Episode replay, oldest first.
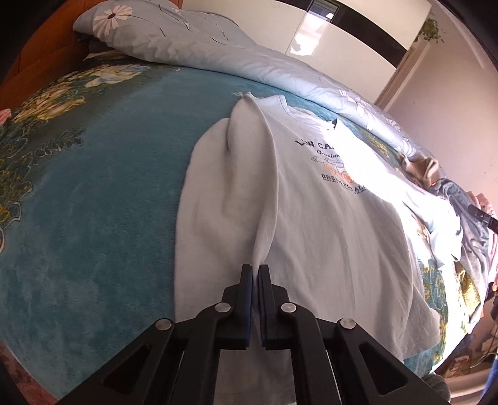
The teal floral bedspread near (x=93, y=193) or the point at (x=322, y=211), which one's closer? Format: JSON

{"answer": "teal floral bedspread near (x=93, y=193)"}

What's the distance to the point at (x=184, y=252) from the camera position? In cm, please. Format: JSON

{"answer_cm": 13.2}

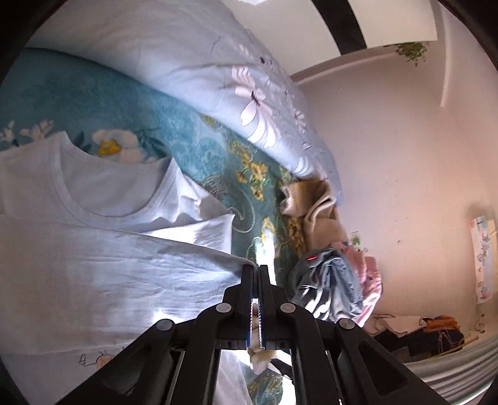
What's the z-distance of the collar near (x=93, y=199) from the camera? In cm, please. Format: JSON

{"answer_cm": 14.0}

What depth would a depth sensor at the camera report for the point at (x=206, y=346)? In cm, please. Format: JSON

{"answer_cm": 5.2}

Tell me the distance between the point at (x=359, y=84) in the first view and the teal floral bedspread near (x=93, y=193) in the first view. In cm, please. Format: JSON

{"answer_cm": 213.4}

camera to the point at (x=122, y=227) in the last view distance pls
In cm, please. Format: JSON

{"answer_cm": 16.2}

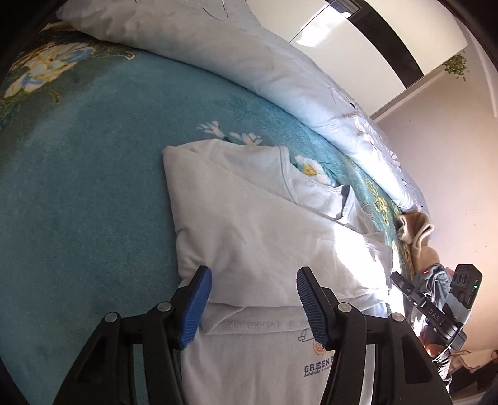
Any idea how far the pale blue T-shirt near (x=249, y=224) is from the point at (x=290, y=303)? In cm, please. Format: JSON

{"answer_cm": 7.6}

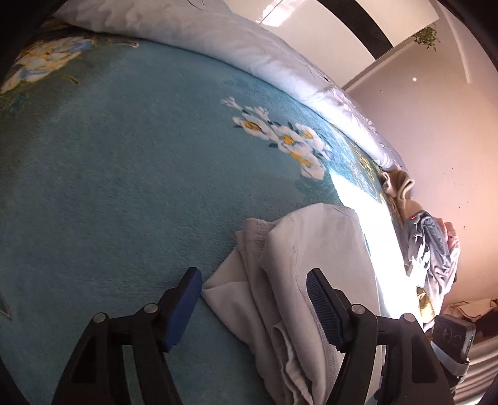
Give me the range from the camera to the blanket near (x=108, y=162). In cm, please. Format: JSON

{"answer_cm": 11.1}

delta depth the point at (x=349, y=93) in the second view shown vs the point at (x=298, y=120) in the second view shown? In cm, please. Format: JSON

{"answer_cm": 151.1}

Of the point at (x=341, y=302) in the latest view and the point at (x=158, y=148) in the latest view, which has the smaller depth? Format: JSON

{"answer": "point at (x=341, y=302) in the latest view"}

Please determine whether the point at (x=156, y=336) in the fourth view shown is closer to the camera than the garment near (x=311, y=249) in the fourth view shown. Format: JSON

{"answer": true}

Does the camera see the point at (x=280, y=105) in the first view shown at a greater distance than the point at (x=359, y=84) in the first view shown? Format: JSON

{"answer": false}

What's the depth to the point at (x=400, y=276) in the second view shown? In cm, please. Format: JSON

{"answer_cm": 155.6}

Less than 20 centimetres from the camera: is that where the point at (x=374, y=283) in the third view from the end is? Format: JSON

{"answer": false}

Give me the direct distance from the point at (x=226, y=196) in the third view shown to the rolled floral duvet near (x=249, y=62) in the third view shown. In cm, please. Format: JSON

{"answer_cm": 26.8}

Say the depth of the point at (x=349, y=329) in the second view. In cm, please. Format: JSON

{"answer_cm": 5.7}

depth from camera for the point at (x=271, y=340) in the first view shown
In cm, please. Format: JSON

{"answer_cm": 6.3}

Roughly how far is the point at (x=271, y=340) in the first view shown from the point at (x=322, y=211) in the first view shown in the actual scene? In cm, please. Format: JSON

{"answer_cm": 15.7}

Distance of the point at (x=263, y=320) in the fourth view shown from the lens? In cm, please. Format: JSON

{"answer_cm": 11.3}

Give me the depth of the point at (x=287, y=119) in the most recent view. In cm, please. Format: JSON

{"answer_cm": 30.4}

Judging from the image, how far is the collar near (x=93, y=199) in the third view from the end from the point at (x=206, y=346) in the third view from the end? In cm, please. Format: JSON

{"answer_cm": 17.8}

